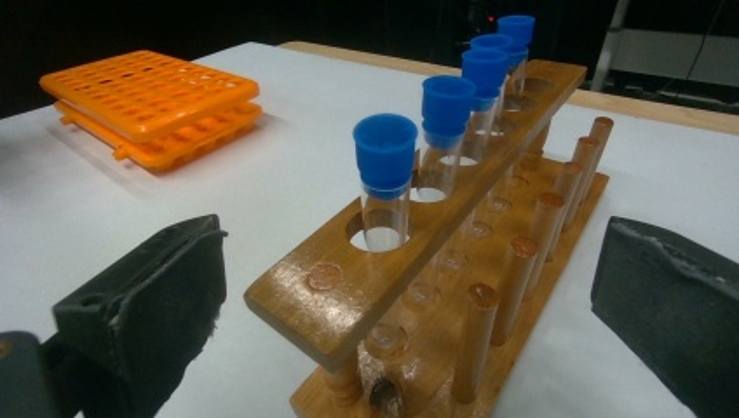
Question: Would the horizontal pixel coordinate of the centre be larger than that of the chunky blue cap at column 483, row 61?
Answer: No.

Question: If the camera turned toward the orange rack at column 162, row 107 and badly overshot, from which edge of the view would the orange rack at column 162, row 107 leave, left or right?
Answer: Right.

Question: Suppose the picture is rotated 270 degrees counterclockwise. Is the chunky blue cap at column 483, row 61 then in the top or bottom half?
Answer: Bottom.

